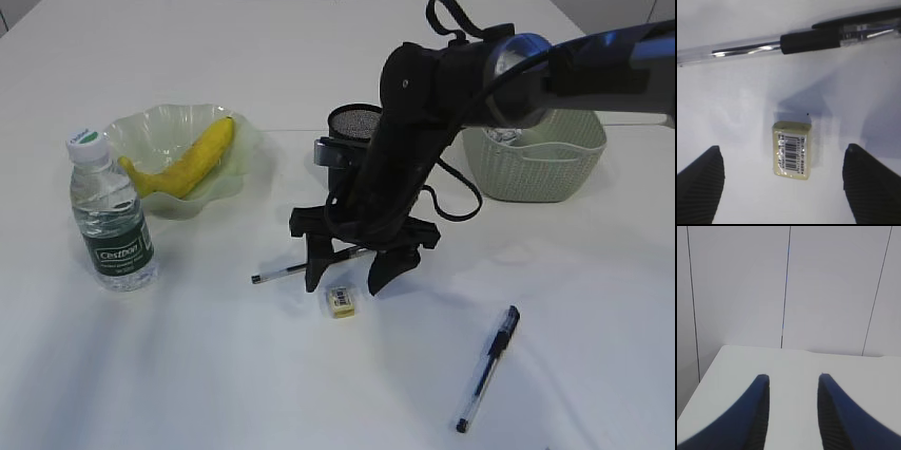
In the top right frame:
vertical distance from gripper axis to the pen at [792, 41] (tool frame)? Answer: 2.1 inches up
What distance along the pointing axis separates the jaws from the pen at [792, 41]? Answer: 0.8 inches
